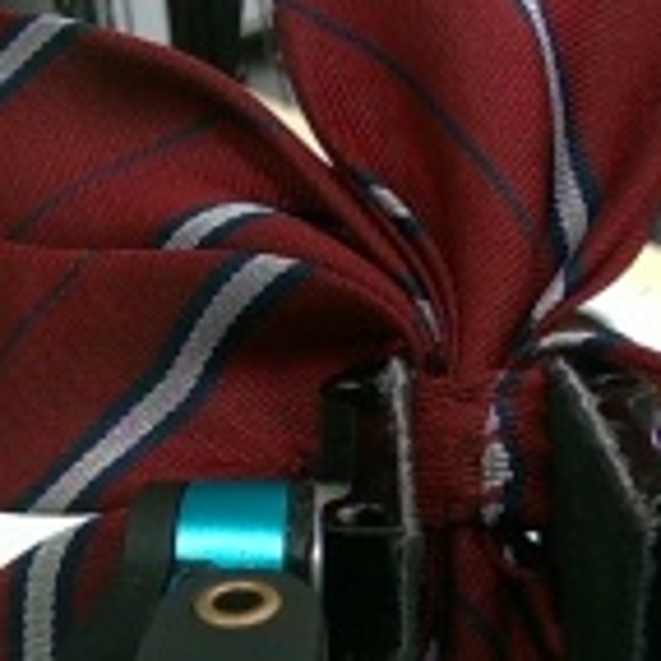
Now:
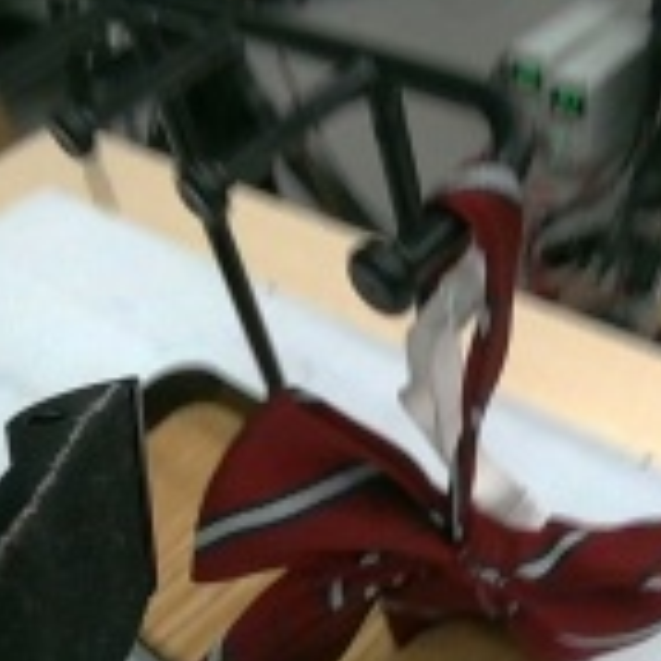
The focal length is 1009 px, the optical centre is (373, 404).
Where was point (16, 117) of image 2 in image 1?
hidden
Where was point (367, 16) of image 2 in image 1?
hidden
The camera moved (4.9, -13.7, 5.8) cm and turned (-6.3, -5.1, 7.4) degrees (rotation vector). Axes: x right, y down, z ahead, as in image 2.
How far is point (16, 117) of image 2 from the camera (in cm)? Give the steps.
Match in image 1: hidden, so can't triangulate
Depth by eye ≈ 202.7 cm
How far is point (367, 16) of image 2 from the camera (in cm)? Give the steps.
Match in image 1: hidden, so can't triangulate
Depth by eye ≈ 223.8 cm
